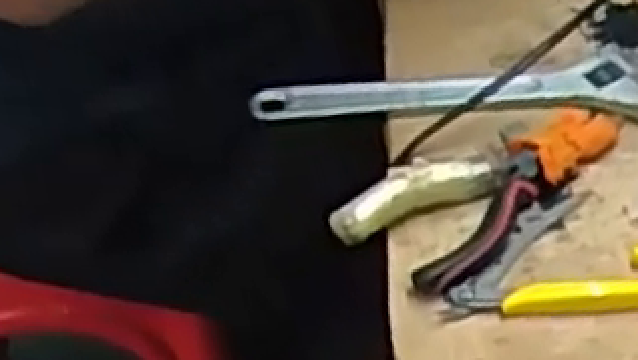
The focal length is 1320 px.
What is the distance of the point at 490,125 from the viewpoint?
2.212 ft

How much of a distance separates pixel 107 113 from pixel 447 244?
282 mm

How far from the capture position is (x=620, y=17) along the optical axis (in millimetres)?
745

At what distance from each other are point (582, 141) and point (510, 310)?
0.377ft

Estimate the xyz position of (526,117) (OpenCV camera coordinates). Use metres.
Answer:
(0.106, -0.032, 0.674)

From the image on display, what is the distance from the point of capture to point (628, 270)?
605mm

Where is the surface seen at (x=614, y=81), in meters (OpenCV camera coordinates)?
(0.158, -0.053, 0.695)

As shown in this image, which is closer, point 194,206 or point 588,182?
point 588,182

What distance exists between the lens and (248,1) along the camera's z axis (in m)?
0.71

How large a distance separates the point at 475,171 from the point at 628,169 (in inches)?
3.15

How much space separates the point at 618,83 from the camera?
2.278 feet

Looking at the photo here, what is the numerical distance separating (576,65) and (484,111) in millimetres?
64

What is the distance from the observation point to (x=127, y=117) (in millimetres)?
819

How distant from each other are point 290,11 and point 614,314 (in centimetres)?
25.2

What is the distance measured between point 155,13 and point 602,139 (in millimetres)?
252

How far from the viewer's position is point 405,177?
2.047 feet

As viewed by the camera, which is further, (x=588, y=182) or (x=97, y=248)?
(x=97, y=248)

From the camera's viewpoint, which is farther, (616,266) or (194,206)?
(194,206)

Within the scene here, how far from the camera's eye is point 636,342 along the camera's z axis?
0.57 m

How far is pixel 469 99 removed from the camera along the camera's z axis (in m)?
0.68

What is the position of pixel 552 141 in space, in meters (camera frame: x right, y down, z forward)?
(0.115, -0.019, 0.649)
